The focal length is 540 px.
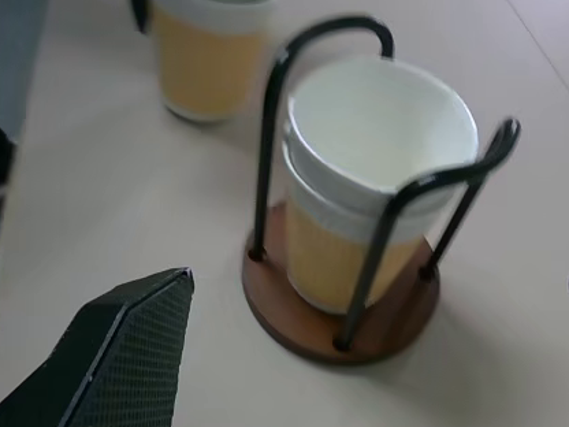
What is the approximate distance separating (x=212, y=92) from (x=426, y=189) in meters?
0.19

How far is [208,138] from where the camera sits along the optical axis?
34.0 cm

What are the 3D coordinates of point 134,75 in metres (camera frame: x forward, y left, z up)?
(0.366, 0.098, 0.090)

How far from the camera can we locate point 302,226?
0.22 metres

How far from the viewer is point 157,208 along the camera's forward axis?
0.996ft

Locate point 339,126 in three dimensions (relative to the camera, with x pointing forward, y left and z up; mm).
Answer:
(212, -22, 34)

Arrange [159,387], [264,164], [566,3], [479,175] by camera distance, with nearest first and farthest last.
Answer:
1. [159,387]
2. [479,175]
3. [264,164]
4. [566,3]

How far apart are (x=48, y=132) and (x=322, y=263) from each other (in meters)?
0.20

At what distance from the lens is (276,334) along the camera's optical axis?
261 mm

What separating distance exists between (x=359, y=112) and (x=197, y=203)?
0.13 meters

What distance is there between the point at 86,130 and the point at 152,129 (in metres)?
0.04

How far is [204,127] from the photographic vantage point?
1.133 feet

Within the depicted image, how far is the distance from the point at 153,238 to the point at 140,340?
0.718 ft

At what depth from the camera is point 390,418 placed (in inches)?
9.65

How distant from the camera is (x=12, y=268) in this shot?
272 millimetres

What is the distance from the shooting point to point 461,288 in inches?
11.43

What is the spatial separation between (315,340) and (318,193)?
9.2 centimetres

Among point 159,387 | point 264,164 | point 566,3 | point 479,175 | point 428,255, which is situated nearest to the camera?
point 159,387

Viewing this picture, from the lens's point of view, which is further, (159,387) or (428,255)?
(428,255)

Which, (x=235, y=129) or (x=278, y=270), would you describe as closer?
(x=278, y=270)

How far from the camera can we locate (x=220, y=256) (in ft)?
0.95

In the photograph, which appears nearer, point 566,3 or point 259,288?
point 259,288

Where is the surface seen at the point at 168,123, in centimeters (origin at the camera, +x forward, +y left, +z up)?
(34.3, 7.1, 5.5)
